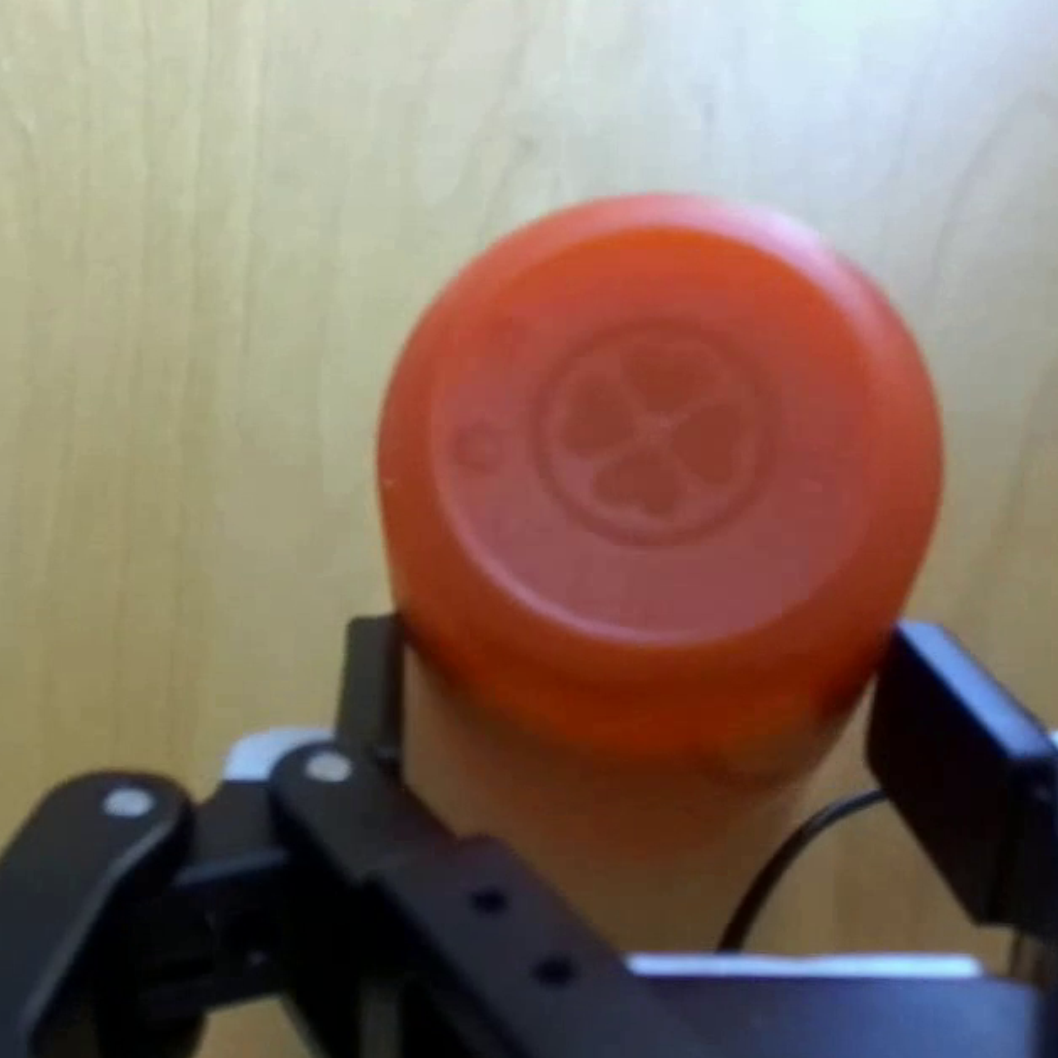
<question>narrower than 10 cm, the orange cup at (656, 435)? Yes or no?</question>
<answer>yes</answer>
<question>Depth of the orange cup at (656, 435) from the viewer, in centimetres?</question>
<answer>The depth is 13.9 cm.</answer>
